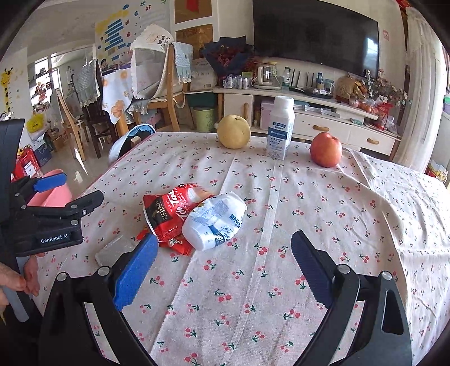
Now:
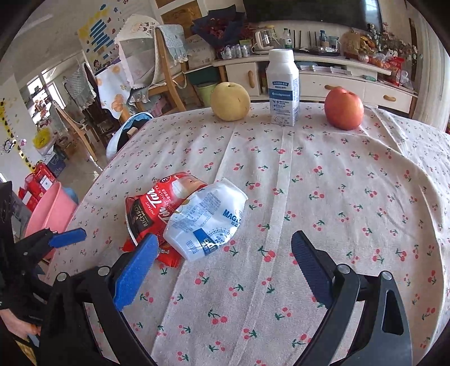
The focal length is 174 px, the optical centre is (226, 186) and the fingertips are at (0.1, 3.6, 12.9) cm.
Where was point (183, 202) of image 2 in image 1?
[199, 204]
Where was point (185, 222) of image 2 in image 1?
[201, 218]
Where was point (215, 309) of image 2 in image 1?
[221, 289]
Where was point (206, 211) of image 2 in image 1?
[217, 213]
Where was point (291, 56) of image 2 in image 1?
[291, 103]
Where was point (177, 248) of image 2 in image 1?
[191, 239]
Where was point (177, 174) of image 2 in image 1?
[191, 184]
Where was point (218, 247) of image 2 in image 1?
[224, 240]
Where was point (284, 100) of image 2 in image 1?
[280, 138]
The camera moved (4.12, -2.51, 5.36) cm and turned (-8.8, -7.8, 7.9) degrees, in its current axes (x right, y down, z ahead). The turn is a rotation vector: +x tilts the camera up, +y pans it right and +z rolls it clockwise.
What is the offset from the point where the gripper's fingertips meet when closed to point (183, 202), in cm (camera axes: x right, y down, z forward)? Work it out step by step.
Match in image 1: (199, 204)
Lens distortion: small
Without the rotation = (199, 204) rotated by (8.8, 7.8, -7.9) degrees = (224, 179)
Parallax in x = 224 - 183 = 41 px
Pixels from centre = 224 - 226 = -2 px
Depth = (focal length * move right - pixels from centre * move ahead) / parallax = (174 * 4.12 - (-2) * 5.36) / 41 = (716.88 - (-10.72)) / 41 = 727.6 / 41 = 17.7 cm
Right of the camera = (x - centre x) * depth / focal length = (183 - 226) * 17.7 / 174 = -4.4 cm
Down from the camera = (y - centre y) * depth / focal length = (202 - 186) * 17.7 / 174 = 1.6 cm
From the fingertips = (right, down, depth) - fingertips = (-4.4, 1.6, 17.7) - (0.1, 3.6, 12.9) = (-4.5, -2.0, 4.8) cm
Between the fingers? no
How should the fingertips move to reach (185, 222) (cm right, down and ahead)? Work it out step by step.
Match in image 1: (201, 218)
Lens distortion: small
Without the rotation = (201, 218) rotated by (8.8, 7.8, -7.9) degrees = (228, 192)
Parallax in x = 228 - 185 = 43 px
Pixels from centre = 228 - 226 = 2 px
Depth = (focal length * move right - pixels from centre * move ahead) / parallax = (174 * 4.12 - 2 * 5.36) / 43 = (716.88 - 10.72) / 43 = 706.16 / 43 = 16.4 cm
Right of the camera: about -4.0 cm
Down from the camera: about 3.5 cm
From the fingertips = (right, down, depth) - fingertips = (-4.0, 3.5, 16.4) - (0.1, 3.6, 12.9) = (-4.1, -0.1, 3.5) cm
Between the fingers? no
